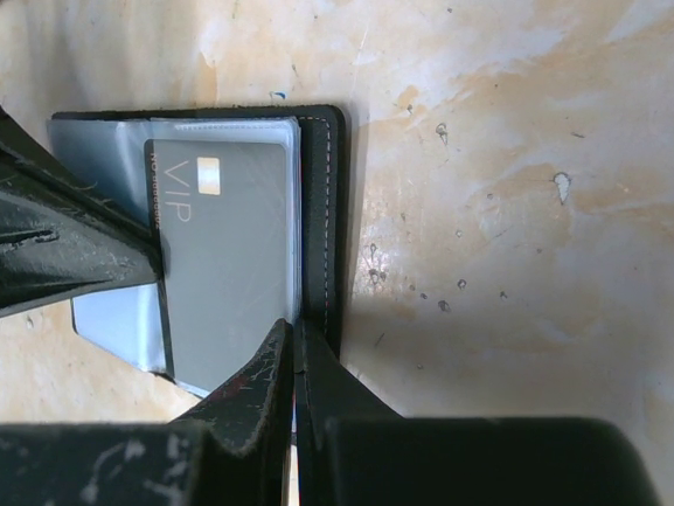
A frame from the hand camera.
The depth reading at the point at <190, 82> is 6.8 inches.
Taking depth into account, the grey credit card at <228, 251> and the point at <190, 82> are 2.5 inches apart.
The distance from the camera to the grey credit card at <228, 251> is 6.1 inches.
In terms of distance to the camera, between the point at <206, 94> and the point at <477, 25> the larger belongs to the point at <206, 94>.
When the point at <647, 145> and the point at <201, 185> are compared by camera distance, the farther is the point at <201, 185>.
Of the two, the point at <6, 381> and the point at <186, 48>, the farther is the point at <6, 381>.
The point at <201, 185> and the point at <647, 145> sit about 4.6 inches from each other.
